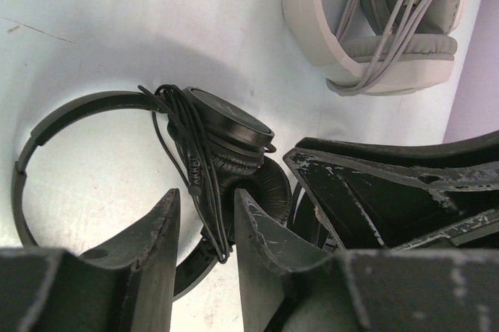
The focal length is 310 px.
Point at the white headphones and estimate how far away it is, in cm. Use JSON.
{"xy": [394, 63], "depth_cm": 26.5}
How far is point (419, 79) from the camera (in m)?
0.276
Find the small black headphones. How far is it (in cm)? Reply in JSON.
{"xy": [222, 138], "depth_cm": 19.0}
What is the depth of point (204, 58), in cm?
23.7
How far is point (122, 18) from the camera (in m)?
0.194
